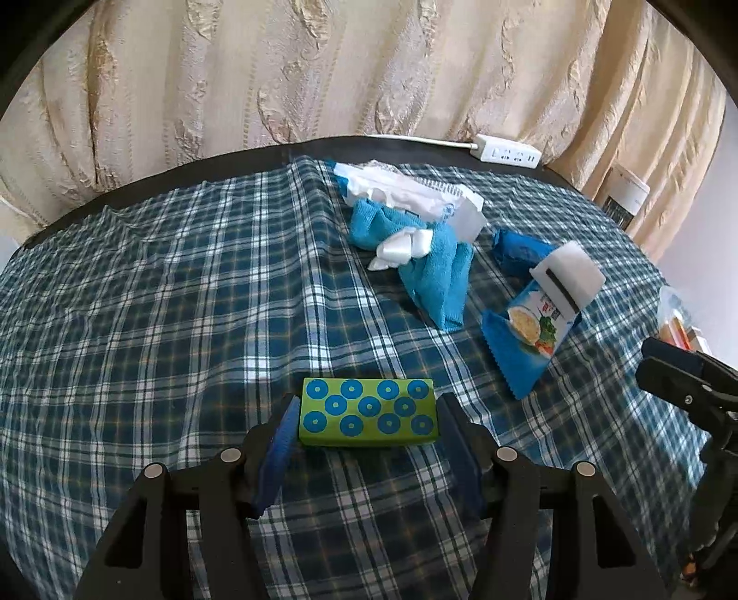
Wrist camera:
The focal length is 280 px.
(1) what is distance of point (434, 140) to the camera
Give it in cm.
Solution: 40.4 cm.
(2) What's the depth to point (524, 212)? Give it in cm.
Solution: 30.5 cm.
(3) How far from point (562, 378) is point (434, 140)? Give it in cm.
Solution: 42.8 cm.
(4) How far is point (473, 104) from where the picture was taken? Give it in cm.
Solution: 34.7 cm.
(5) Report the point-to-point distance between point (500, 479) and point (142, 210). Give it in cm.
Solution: 38.3 cm.
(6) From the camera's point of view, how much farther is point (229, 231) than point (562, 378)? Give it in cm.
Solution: 4.9 cm.
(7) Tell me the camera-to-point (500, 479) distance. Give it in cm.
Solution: 6.8 cm.
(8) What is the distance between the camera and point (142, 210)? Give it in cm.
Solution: 22.7 cm.
